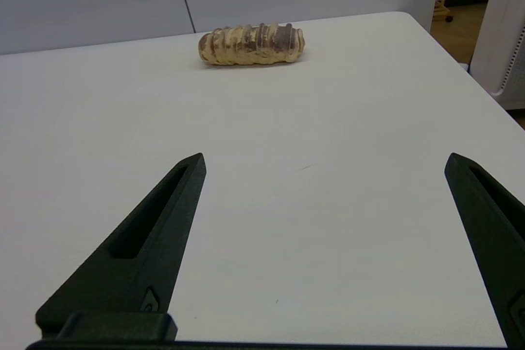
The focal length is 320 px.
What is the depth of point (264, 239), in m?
0.237
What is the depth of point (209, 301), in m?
0.205
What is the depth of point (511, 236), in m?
0.085
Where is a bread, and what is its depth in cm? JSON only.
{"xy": [265, 44], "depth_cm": 43.8}
